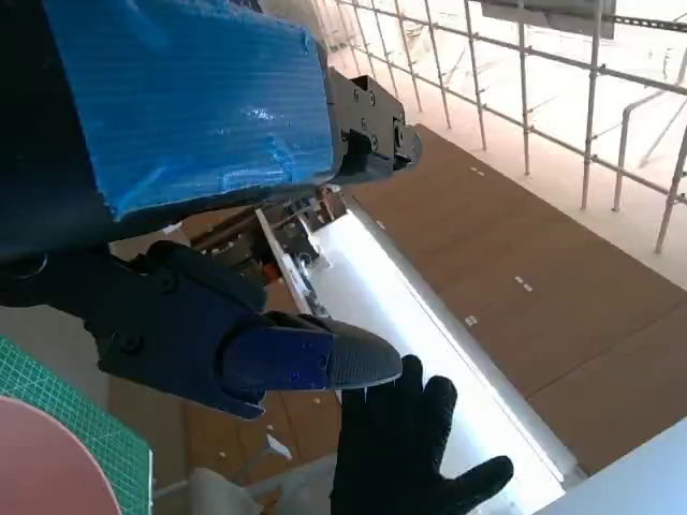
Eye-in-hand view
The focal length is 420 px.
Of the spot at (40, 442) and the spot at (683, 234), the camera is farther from the spot at (683, 234).
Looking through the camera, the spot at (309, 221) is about 3.51 metres away.
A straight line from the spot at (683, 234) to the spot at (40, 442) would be 3.00 metres long.
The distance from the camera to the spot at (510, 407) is 2.00 metres.
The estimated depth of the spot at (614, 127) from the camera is 2.59 metres.
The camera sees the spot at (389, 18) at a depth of 4.43 metres.
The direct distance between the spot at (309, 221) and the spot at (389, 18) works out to 2.54 metres.
